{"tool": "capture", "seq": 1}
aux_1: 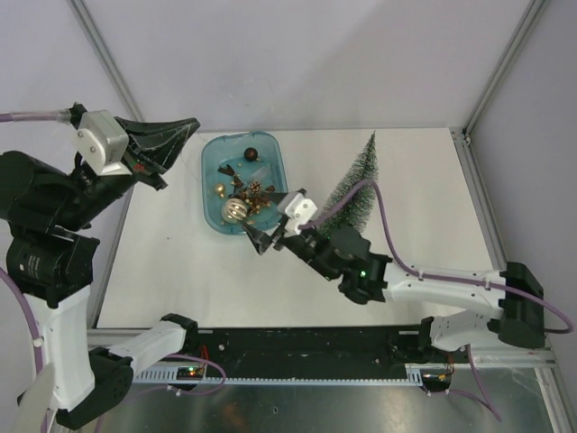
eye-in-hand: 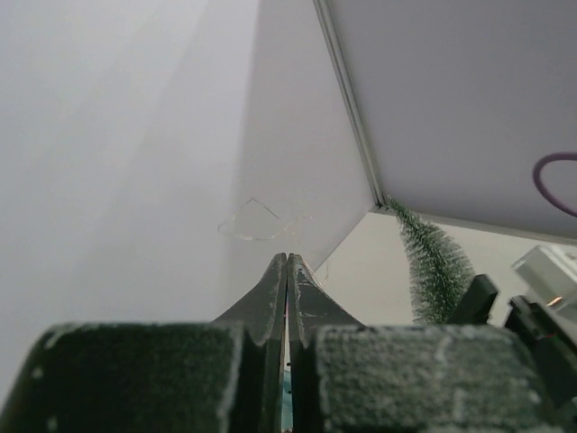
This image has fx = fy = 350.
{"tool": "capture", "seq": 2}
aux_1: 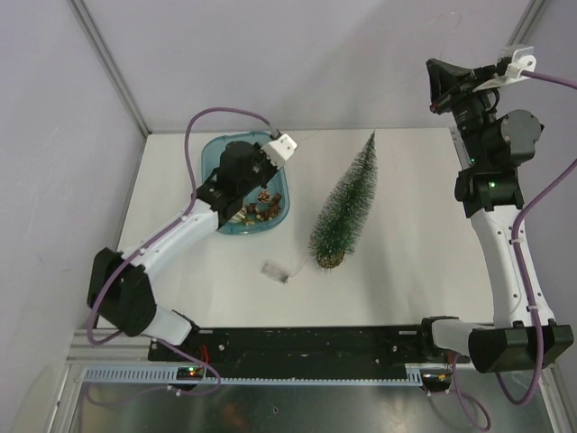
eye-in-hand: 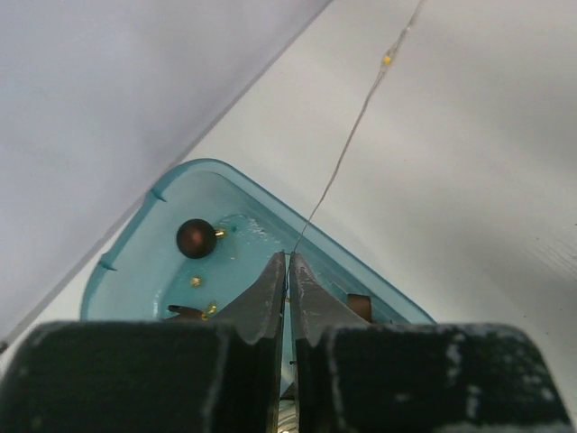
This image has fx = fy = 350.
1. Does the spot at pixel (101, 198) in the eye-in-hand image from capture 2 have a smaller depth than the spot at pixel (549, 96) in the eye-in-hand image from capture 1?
yes
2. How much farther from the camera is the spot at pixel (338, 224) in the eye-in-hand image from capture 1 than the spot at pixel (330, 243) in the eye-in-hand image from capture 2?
0.814 metres
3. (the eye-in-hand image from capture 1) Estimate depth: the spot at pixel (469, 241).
0.917 metres
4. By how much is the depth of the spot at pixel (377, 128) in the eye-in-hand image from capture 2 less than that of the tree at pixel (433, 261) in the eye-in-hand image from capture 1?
0.101 metres
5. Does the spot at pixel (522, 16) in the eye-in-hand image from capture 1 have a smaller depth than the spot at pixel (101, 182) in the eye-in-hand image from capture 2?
no
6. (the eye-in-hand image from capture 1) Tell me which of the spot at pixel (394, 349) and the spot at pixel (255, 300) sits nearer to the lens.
the spot at pixel (394, 349)
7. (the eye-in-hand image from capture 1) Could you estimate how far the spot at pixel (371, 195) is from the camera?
1.214 metres
